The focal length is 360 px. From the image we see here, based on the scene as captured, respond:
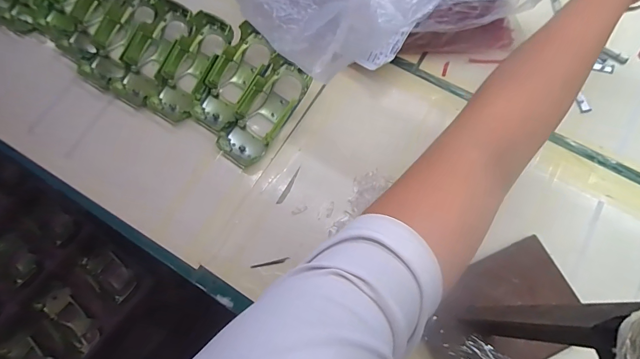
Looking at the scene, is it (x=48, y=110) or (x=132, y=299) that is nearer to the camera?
(x=48, y=110)

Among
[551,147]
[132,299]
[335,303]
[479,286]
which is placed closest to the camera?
[335,303]

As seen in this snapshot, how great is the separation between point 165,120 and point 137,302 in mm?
320

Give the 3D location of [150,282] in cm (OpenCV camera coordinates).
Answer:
(-27.4, 16.7, 57.9)

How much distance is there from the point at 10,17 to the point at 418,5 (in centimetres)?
57.6

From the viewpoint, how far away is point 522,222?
1.288 ft

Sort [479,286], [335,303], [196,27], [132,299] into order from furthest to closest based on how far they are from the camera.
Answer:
[132,299], [196,27], [479,286], [335,303]

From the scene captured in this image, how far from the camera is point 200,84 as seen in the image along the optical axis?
0.426m

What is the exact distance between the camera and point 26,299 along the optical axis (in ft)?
1.893

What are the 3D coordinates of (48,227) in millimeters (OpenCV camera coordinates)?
(-487, 86, 639)

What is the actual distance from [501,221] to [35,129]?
57.1cm

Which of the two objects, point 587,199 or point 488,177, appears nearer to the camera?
point 488,177

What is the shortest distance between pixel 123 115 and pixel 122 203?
0.112 metres

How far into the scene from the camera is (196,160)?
0.419m

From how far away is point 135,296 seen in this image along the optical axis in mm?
576

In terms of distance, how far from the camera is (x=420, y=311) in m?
0.222

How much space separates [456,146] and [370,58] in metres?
0.205

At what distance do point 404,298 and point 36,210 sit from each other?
0.703m

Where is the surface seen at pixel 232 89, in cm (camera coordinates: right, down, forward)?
(-11.1, -11.3, 45.2)

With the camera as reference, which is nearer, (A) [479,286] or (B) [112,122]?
(A) [479,286]

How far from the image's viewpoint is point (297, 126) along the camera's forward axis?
1.405 ft

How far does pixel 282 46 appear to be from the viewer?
29.4 cm

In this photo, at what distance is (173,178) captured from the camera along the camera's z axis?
41.4 centimetres
